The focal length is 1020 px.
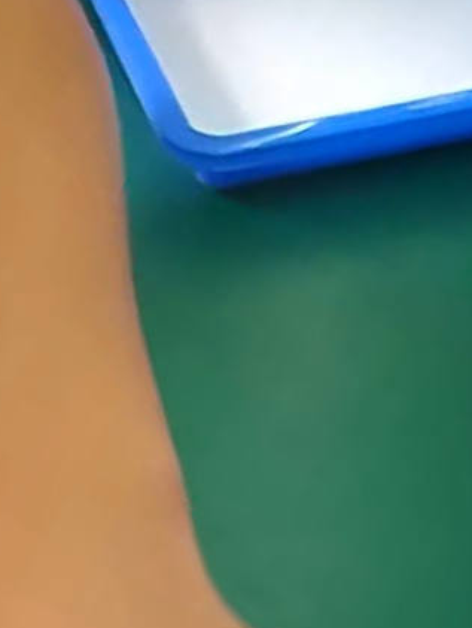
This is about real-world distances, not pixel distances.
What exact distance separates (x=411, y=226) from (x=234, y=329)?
8.5 centimetres

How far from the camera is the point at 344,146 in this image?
39.1 centimetres

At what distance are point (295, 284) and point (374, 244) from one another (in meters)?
0.036

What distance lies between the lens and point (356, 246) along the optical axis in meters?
0.406

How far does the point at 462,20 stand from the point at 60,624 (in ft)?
1.384

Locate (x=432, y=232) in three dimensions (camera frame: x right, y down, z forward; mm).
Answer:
(77, -32, 404)

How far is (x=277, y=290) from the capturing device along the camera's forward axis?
421 millimetres

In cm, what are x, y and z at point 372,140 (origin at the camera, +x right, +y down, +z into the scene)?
(5.3, -6.7, 39.3)

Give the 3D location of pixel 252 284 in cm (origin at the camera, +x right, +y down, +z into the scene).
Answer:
(0.7, -1.2, 42.0)

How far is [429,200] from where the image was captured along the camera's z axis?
405 mm

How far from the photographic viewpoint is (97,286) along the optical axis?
0.243 meters

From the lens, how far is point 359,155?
403 millimetres

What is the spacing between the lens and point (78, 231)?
0.814 feet

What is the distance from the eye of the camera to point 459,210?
1.332ft

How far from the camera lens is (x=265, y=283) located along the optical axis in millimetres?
418

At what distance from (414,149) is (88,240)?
20.2 centimetres
